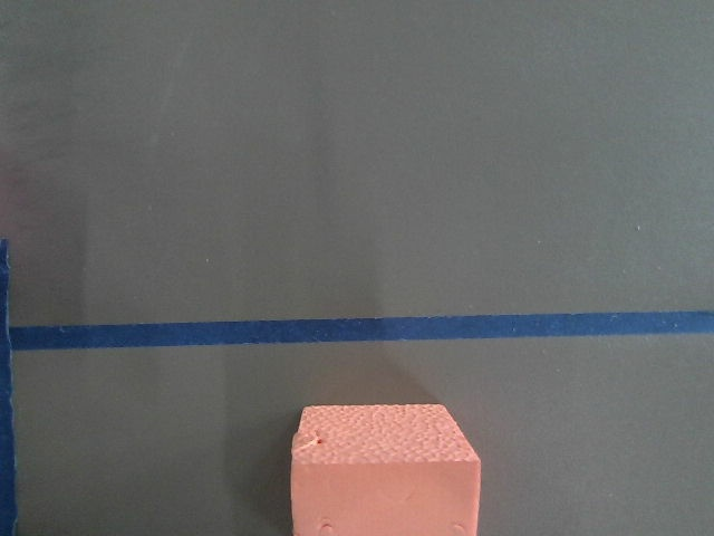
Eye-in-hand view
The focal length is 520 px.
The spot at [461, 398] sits 0.220 meters from the camera.
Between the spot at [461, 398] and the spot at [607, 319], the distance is 0.071 meters.
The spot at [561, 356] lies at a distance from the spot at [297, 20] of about 0.179 meters.
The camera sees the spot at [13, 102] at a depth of 0.211 meters.
